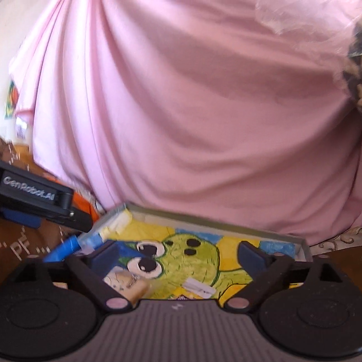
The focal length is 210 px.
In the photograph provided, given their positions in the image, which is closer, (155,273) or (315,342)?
(315,342)

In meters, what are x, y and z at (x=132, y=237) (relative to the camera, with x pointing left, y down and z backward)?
(0.089, 0.101, -0.355)

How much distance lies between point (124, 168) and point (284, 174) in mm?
299

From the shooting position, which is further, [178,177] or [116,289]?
[178,177]

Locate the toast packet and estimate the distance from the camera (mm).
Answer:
[126, 281], 224 mm

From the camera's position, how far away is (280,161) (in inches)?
13.10

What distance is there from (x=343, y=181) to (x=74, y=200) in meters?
0.529

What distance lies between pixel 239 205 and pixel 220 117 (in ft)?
0.536

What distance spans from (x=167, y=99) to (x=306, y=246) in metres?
0.362

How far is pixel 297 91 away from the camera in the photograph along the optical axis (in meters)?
0.337

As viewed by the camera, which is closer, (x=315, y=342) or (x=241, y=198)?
(x=315, y=342)

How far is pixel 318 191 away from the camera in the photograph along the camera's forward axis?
32.9cm

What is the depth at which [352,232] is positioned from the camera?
273mm

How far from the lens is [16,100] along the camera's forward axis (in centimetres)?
55.3

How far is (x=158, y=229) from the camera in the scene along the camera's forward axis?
37.9 centimetres

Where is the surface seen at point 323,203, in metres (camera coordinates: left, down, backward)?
(-0.269, 0.037, -0.321)

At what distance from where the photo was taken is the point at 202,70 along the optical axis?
363 mm

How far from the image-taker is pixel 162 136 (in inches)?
15.27
